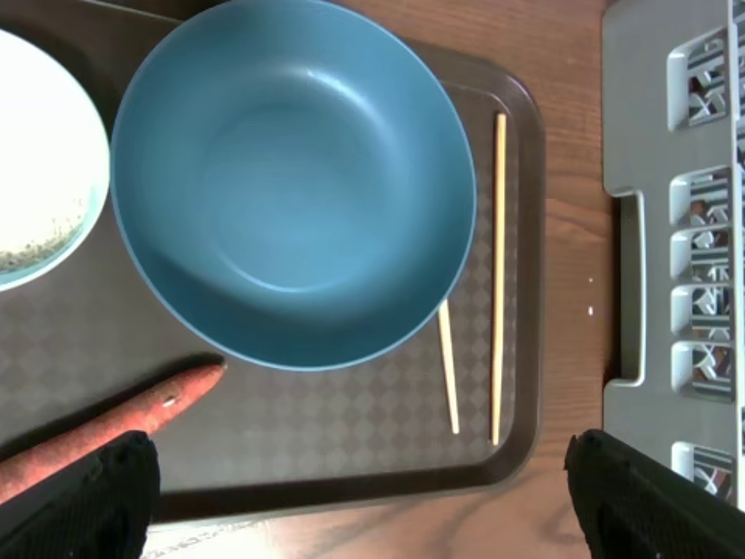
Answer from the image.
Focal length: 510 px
Aligning the TCP with the large dark blue bowl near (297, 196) requires a shift to the left.
Looking down the gripper's axis, the fingertips are behind the large dark blue bowl by 23.3 centimeters.
